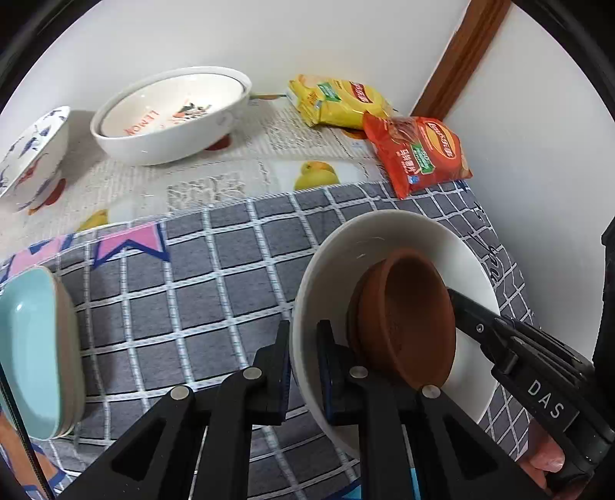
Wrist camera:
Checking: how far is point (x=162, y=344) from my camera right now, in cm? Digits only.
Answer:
14.6
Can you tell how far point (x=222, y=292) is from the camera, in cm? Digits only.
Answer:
17.3
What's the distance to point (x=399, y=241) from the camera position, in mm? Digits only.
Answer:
122
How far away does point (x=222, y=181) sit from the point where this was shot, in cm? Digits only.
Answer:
21.2
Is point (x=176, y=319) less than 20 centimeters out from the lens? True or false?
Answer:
true
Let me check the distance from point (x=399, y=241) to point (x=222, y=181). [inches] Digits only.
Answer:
6.9
